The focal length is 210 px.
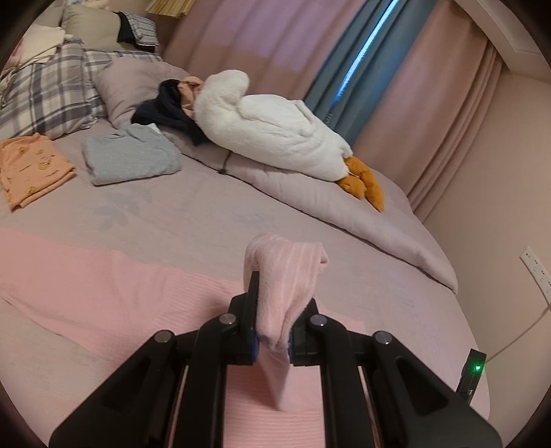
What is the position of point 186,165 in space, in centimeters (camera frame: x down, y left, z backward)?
(-15.5, 23.4, -49.9)

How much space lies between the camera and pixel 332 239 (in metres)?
0.534

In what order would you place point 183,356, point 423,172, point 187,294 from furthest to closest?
point 423,172, point 187,294, point 183,356

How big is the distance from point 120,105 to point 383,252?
3.206ft

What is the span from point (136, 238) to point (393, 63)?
5.019 feet

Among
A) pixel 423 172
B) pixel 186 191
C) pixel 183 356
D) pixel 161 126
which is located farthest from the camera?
pixel 423 172

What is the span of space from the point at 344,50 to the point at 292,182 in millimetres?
1005

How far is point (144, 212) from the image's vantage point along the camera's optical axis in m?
0.320

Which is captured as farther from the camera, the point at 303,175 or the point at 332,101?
the point at 332,101

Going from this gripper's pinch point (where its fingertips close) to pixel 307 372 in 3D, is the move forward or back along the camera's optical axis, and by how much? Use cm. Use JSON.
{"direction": "forward", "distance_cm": 9.5}

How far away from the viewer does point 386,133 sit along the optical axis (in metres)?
1.124

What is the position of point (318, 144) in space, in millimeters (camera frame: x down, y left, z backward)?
(-223, -117, -549)

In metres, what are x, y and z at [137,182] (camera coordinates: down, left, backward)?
(-0.087, 0.289, -0.362)

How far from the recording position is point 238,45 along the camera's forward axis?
920 millimetres

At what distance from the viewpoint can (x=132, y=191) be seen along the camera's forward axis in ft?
1.111

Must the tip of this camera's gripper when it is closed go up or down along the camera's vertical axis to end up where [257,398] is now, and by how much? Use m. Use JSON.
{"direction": "down", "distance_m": 0.160}

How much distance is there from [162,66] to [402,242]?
3.758 ft

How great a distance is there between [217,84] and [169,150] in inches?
7.84

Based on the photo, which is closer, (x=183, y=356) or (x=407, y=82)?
(x=183, y=356)

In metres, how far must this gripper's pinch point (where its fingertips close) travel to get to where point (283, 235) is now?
0.324

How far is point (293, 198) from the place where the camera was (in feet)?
1.839

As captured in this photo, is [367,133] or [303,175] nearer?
[303,175]

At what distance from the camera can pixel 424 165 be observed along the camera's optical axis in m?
1.188

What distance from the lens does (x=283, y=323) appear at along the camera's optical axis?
7.7cm

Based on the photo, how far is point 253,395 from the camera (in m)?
0.178

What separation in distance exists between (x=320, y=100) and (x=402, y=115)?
1.809 ft

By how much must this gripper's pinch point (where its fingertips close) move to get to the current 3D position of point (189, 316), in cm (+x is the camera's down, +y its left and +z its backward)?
(7.8, 10.6, -9.5)
